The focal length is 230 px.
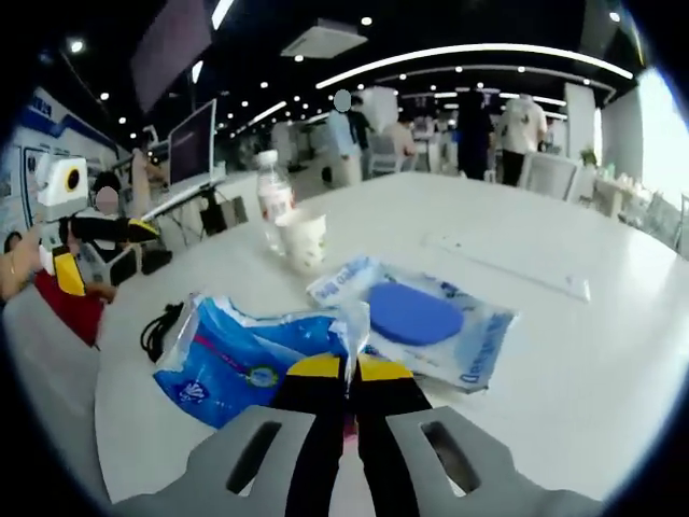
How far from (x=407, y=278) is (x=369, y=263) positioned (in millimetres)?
52

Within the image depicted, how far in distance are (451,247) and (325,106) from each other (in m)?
5.404

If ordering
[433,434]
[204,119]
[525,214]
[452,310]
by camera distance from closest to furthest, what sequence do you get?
1. [433,434]
2. [452,310]
3. [525,214]
4. [204,119]

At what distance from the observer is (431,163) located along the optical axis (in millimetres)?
3199

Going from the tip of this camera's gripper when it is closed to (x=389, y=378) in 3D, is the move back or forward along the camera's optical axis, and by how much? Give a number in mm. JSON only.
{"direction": "back", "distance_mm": 47}

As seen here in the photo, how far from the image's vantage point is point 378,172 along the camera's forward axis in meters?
2.791

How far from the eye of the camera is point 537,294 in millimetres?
210

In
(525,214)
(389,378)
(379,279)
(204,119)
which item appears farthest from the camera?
(204,119)

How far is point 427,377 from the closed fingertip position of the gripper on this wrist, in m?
0.064

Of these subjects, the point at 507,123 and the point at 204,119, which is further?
the point at 507,123

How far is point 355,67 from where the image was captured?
3.552m

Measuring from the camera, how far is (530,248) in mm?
302

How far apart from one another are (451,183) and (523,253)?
1.710 feet

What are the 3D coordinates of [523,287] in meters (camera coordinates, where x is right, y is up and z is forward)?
(0.225, -0.043, 0.228)

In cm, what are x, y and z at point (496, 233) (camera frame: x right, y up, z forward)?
(28.0, 3.9, 36.6)

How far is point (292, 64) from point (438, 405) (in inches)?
186.95

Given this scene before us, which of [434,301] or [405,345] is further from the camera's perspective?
[434,301]

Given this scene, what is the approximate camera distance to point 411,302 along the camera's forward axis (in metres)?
0.226

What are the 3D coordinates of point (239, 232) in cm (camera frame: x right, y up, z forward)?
(-27.6, 5.5, 52.8)

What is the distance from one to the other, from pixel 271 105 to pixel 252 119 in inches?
21.08

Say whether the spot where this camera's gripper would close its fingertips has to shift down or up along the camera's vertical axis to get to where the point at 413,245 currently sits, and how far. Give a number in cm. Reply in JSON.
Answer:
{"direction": "up", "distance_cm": 7.0}

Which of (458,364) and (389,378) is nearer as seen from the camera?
(389,378)

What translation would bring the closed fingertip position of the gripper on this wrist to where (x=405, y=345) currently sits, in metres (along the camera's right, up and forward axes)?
(0.038, -0.025, 0.057)

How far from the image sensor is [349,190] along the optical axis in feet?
2.517

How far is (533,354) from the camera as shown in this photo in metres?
0.145

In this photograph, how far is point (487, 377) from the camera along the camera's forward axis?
0.122m

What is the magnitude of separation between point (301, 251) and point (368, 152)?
2752mm
